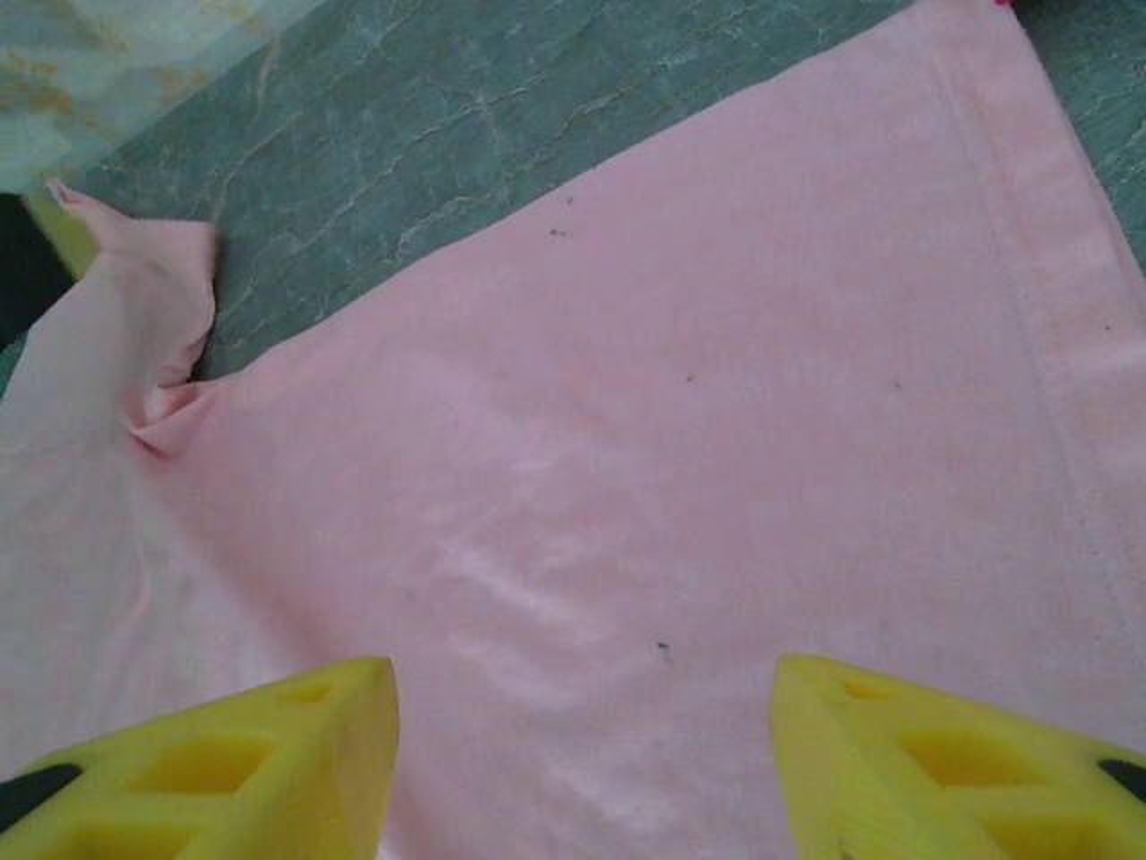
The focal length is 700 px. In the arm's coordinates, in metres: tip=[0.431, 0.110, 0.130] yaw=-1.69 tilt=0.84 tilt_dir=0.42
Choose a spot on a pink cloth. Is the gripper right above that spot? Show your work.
Pink cloth: at (806, 389)
Going straight down, the gripper lands at: (787, 642)
Error right in the image ≈ 0.011 m
Error up in the image ≈ 0.068 m
Image right, in the arm's axes = (cos(yaw), sin(yaw)) = (cos(-1.69), sin(-1.69)) = (-0.119, -0.993)
Image up, in the arm's axes = (-sin(yaw), cos(yaw)) = (0.993, -0.119)
Move = error right × image right + error up × image up = 0.011 × (-0.119, -0.993) + 0.068 × (0.993, -0.119) = (0.066, -0.019) m
Goal = tip + move = (0.431, 0.110) + (0.066, -0.019) = (0.497, 0.091) m
Length of the move = √(0.066² + (-0.019)²) = 0.069 m
Lined up (within 0.02 m)? 0.069 ≥ 0.02, so no
